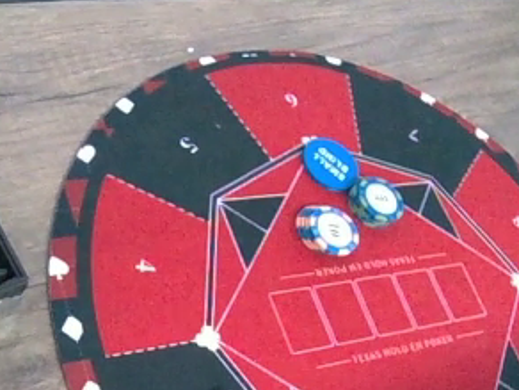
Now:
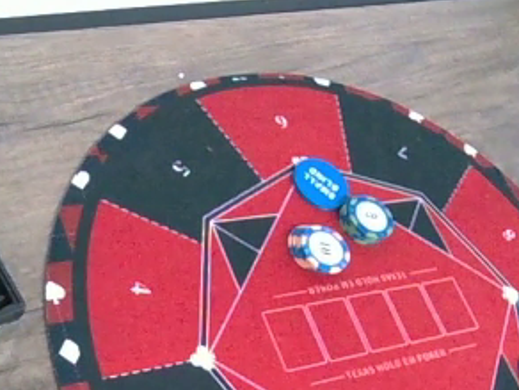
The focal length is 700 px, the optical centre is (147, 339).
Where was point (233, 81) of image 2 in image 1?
[243, 57]
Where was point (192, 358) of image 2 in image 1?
[197, 338]
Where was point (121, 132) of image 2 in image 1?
[128, 106]
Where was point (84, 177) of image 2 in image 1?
[89, 151]
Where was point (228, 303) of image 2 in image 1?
[234, 283]
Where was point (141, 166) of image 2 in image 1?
[148, 141]
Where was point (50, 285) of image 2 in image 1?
[53, 260]
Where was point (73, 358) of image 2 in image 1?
[76, 335]
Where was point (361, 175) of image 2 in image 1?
[371, 157]
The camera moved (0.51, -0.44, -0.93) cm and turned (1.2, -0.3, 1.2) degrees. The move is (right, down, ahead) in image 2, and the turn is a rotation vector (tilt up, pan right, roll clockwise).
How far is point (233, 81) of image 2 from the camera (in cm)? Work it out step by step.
Same point in image 1: (243, 57)
Lens distortion: small
Corrected for the turn = (243, 57) rotated by (-1.2, 0.3, -1.2) degrees = (240, 72)
Shift in y = 72 − 81 = -9 px, too small to triangulate
Depth by eye ≈ 58.4 cm
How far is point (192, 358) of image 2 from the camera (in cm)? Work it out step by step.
Same point in image 1: (197, 338)
Lens distortion: small
Corrected for the turn = (197, 338) rotated by (-1.2, 0.3, -1.2) degrees = (201, 352)
Shift in x = 201 − 192 = 9 px, too small to triangulate
Depth by eye ≈ 45.4 cm
